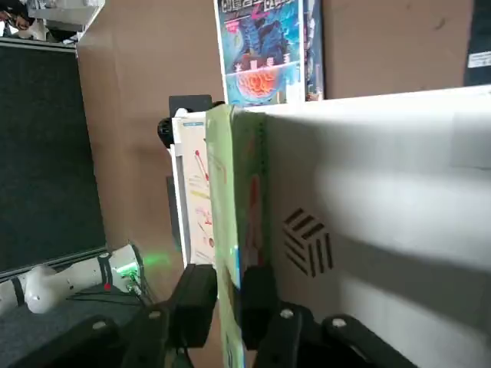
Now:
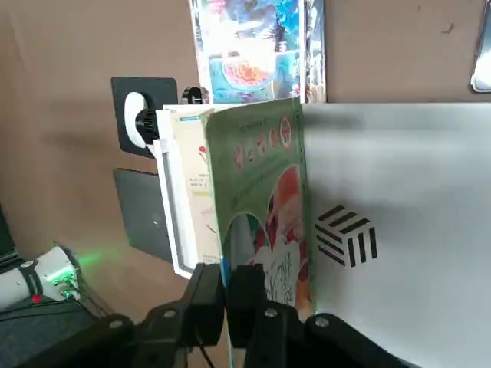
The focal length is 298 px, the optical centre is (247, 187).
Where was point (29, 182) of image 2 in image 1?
[116, 187]
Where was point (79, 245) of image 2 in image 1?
[143, 245]
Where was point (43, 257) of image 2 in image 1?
[117, 252]
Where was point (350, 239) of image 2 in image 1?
[310, 246]
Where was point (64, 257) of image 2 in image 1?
[132, 254]
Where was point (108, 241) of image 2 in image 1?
[162, 242]
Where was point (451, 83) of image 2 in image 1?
[445, 83]
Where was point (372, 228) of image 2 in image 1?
[327, 235]
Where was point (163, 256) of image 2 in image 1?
hidden
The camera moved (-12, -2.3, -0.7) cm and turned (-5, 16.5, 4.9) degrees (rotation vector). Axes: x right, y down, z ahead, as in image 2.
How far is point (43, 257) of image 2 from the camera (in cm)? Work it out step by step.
Match in image 1: (117, 252)
Lens distortion: small
Without the rotation = (117, 252) rotated by (5, -16.5, -4.9) degrees = (7, 252)
Disparity in x = 7 - 43 = -36 px
Pixels from centre = 7 - 247 = -240 px
Depth = (focal length * move right - pixels from centre * move ahead) / disparity = (298 * (-12) - (-240) * (-0.7)) / (-36) = (-3576 - 168) / (-36) = -3744 / (-36) = 104.0 cm
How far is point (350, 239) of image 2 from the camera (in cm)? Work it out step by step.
Match in image 1: (310, 246)
Lens distortion: small
Without the rotation = (310, 246) rotated by (5, -16.5, -4.9) degrees = (227, 217)
Disparity in x = 227 - 350 = -123 px
Pixels from centre = 227 - 247 = -20 px
Depth = (focal length * move right - pixels from centre * move ahead) / disparity = (298 * (-12) - (-20) * (-0.7)) / (-123) = (-3576 - 14) / (-123) = -3590 / (-123) = 29.2 cm
